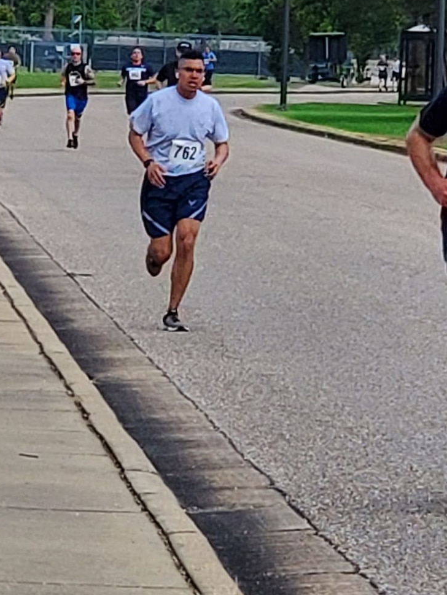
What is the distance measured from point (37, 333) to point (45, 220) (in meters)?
8.66

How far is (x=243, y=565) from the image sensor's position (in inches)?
290

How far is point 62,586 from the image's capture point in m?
6.60

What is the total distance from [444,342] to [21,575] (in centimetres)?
658

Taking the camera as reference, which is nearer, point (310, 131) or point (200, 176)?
point (200, 176)

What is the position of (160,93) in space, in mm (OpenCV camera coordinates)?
(-417, -1350, 13569)

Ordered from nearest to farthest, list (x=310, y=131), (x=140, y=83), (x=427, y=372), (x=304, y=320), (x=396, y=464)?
1. (x=396, y=464)
2. (x=427, y=372)
3. (x=304, y=320)
4. (x=140, y=83)
5. (x=310, y=131)

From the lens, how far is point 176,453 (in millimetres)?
9454

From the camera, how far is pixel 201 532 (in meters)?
7.79

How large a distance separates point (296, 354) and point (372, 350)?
501mm

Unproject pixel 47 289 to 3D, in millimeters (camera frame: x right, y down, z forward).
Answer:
(-1321, -58, 15467)

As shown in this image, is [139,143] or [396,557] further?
[139,143]

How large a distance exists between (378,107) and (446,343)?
1968 inches

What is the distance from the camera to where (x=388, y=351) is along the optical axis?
12485mm

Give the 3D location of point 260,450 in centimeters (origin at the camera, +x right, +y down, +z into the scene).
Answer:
(17, 70, 950)

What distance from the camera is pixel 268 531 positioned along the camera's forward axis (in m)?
7.88

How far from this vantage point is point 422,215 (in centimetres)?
2317

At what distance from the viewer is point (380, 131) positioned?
1793 inches

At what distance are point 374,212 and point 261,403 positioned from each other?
42.3 ft

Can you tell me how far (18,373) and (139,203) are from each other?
11.9m

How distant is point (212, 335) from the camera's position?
1319 cm

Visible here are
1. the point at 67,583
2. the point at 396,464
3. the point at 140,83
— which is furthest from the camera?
the point at 140,83

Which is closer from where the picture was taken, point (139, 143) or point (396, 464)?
point (396, 464)
